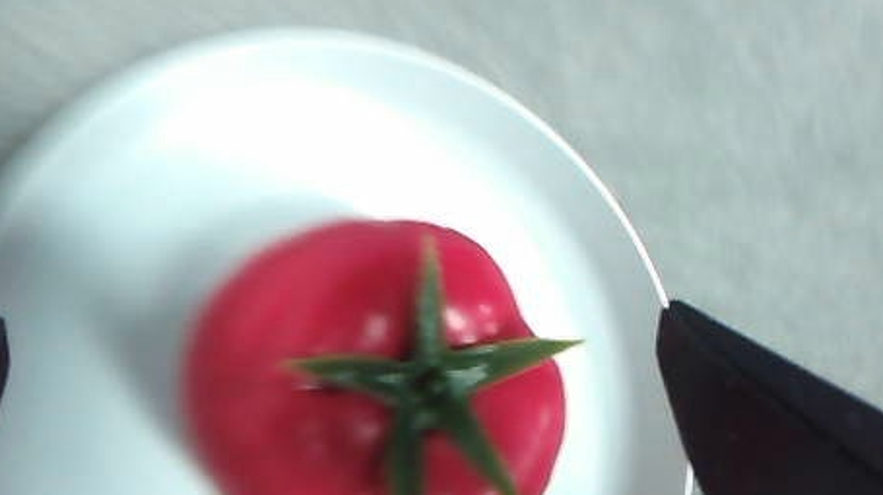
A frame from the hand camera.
[request] Direction check: does moving the white plate located at x=241, y=138 to the tomato located at x=375, y=395 mean going left or right in the image?
[reply] right
[request] Tell me: is the tomato located at x=375, y=395 closer to or farther from the camera than the white plate located at x=241, y=138?
[reply] closer
[request] As seen in the frame, should the white plate located at x=241, y=138 be carried up or down to reach the tomato located at x=375, y=395?
[reply] down
